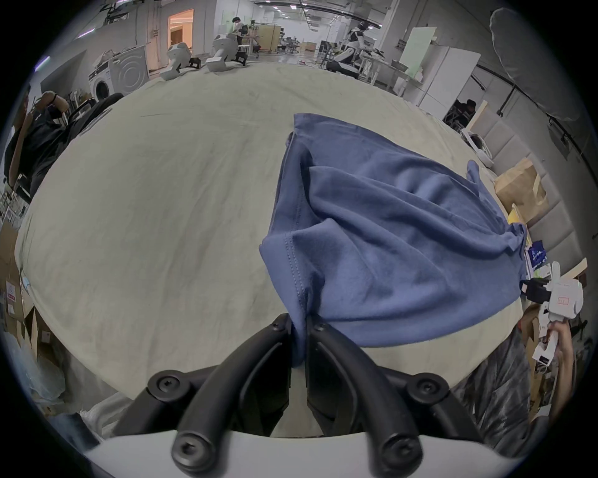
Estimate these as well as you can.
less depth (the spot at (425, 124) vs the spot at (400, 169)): spot at (400, 169)
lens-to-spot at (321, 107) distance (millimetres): 283
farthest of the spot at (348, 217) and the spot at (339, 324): spot at (348, 217)
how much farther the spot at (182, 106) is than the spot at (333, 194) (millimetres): 56
